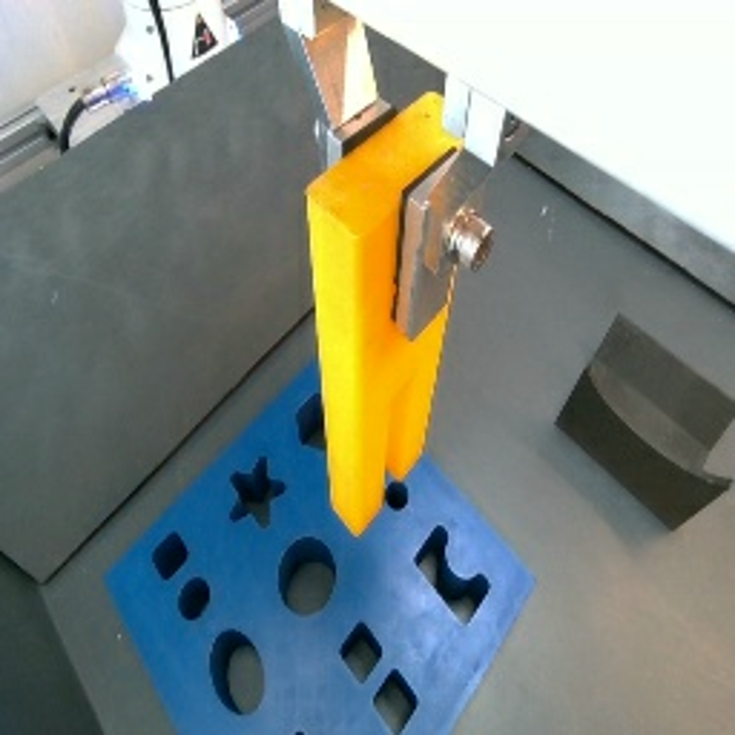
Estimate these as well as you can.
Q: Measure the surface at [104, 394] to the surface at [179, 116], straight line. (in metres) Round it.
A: I get 0.20 metres.
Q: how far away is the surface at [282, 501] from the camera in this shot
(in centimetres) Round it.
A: The surface at [282, 501] sits about 36 centimetres away.
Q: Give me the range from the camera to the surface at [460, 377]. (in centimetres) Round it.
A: Maybe 46 centimetres.
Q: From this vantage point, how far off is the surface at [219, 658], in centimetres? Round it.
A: Maybe 33 centimetres.
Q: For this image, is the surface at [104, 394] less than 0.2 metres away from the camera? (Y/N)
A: N.
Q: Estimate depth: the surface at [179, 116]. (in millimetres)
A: Roughly 403 millimetres from the viewpoint.
